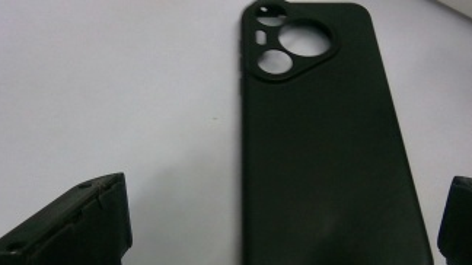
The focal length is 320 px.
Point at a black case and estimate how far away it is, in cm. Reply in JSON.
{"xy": [335, 239], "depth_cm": 12.9}
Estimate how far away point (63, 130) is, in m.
0.159
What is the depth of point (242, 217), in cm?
13.6
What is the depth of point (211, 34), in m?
0.188
